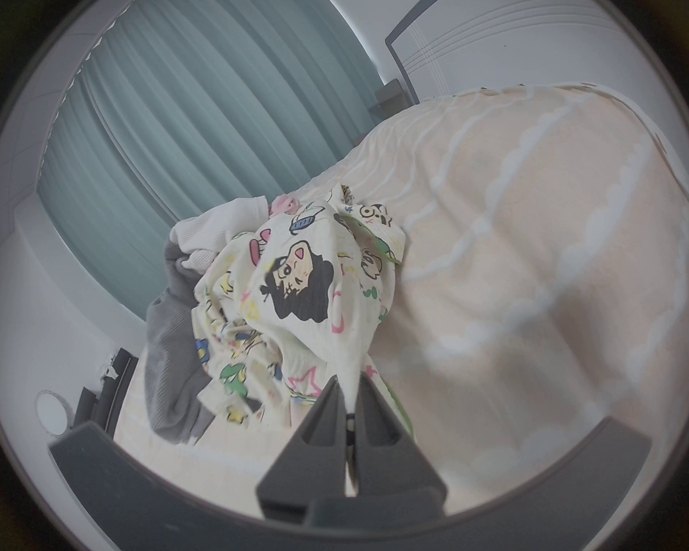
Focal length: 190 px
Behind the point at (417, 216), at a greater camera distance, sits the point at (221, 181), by 82.6 cm.
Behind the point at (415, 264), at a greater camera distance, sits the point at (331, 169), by 55.3 cm.
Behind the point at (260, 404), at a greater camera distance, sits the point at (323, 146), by 90.7 cm.
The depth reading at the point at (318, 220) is 11.3 cm.
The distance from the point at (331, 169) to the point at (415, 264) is 71.3 cm.
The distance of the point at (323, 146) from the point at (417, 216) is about 115.4 cm.
